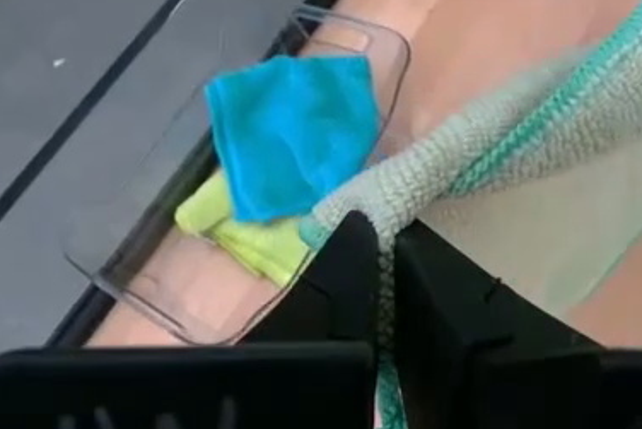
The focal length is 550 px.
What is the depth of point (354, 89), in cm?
44.3
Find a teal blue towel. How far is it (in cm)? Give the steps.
Location: (294, 111)
Edge pixels: (215, 149), (378, 118)
Apparent size = √((378 - 215)² + (149 - 118)²) = 166 px
Physical size ≈ 13.7 cm
Distance = focal length · physical size / apparent size = 550 · 13.7 / 166 = 45.4 cm
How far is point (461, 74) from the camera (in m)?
0.50
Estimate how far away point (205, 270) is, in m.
0.46
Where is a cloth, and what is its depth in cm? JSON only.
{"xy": [267, 248], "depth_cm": 43.5}
